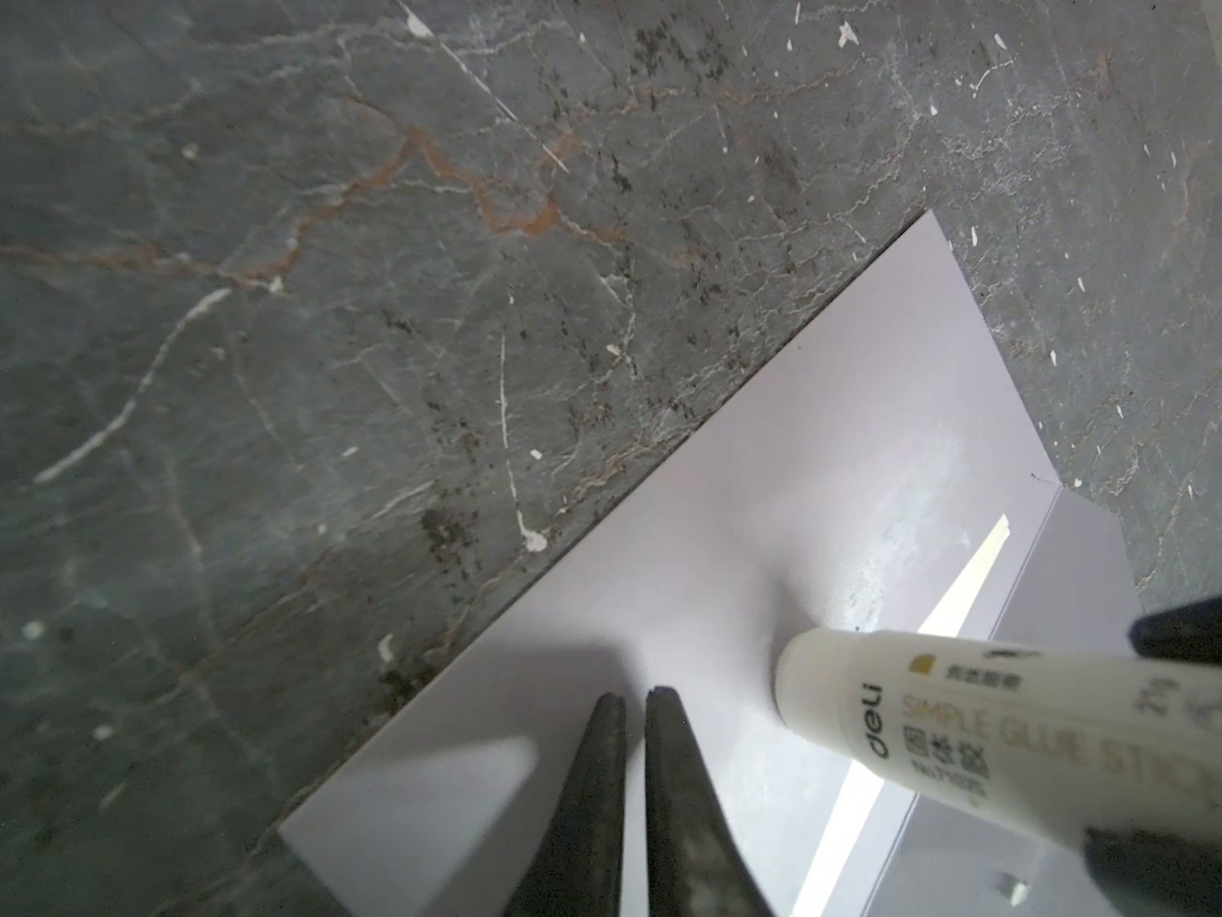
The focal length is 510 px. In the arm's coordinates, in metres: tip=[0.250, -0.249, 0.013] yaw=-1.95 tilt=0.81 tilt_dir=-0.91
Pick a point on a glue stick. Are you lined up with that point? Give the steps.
Glue stick: at (1016, 716)
Where the gripper would land if lowered straight down: (618, 722)
Offset right in the picture ≈ 0.035 m
Offset up in the picture ≈ 0.009 m
Picture right, in the arm's axes = (cos(yaw), sin(yaw)) = (cos(-1.95), sin(-1.95)) = (-0.370, -0.929)
Picture up, in the arm's axes = (-sin(yaw), cos(yaw)) = (0.929, -0.370)
Move = offset right × picture right + offset up × picture up = 0.035 × (-0.370, -0.929) + 0.009 × (0.929, -0.370) = (-0.005, -0.036) m
Target = tip + move = (0.250, -0.249) + (-0.005, -0.036) = (0.245, -0.285) m
Distance to move = √((-0.005)² + (-0.036)²) = 0.036 m
Lined up (within 0.02 m)? 0.036 ≥ 0.02, so no
